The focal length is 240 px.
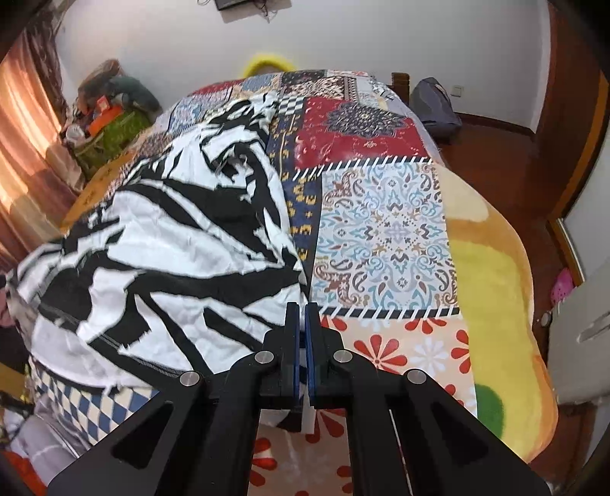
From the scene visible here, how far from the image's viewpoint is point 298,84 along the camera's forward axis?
58.9cm

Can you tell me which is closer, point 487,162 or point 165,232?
point 165,232

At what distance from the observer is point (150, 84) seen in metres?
1.152

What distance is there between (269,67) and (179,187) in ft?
4.713

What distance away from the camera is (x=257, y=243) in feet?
0.603

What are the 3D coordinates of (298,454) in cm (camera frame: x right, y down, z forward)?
(-0.3, 11.1, 9.1)

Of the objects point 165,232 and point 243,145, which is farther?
point 243,145

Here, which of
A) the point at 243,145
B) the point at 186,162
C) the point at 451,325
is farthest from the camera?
the point at 186,162

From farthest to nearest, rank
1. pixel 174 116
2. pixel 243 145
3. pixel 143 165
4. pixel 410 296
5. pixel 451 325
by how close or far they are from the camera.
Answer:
pixel 174 116 > pixel 143 165 > pixel 243 145 > pixel 410 296 > pixel 451 325

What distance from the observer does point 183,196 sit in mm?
206

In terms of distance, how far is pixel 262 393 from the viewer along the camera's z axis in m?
0.062

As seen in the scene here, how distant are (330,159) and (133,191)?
22.8cm

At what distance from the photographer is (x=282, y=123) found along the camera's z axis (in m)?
0.339

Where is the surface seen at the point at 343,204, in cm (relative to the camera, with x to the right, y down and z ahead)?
(3.9, -4.5, 23.9)

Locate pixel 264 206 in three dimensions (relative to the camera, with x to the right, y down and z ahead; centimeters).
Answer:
(-3.7, -3.8, 21.2)

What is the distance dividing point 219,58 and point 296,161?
1.491 metres

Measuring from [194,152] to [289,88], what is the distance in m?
0.440

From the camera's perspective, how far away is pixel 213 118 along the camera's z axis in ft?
1.231

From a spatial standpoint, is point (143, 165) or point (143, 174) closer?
point (143, 174)

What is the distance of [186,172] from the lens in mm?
289

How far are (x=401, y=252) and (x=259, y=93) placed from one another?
2.255 feet

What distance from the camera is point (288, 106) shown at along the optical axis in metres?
0.370

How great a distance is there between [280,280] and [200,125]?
16.51 inches
